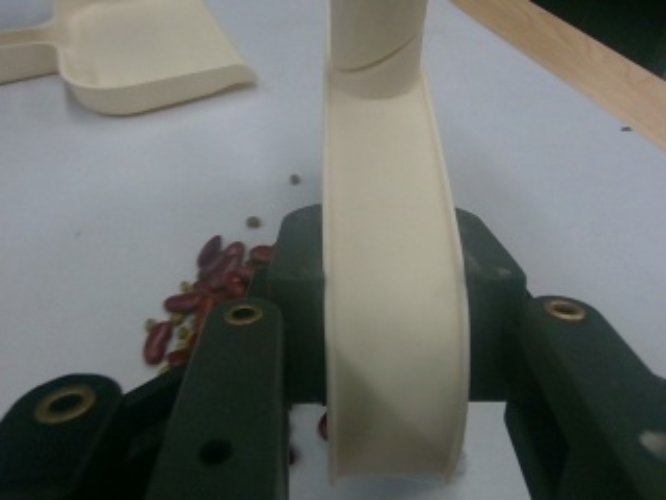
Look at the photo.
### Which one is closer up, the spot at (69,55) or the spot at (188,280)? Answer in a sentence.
The spot at (69,55) and the spot at (188,280) differ in depth, and the closer of them is the spot at (188,280).

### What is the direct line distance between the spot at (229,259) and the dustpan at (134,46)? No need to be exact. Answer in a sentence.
The vector from the spot at (229,259) to the dustpan at (134,46) has a length of 210 mm.

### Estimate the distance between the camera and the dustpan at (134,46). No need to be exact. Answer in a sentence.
As far as I can tell, the dustpan at (134,46) is 309 mm from the camera.

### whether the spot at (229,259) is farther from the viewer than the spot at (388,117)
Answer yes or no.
yes

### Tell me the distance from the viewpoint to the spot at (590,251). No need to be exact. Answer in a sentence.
The spot at (590,251) is at a depth of 189 mm.

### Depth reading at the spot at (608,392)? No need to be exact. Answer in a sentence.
The camera is separated from the spot at (608,392) by 55 mm.

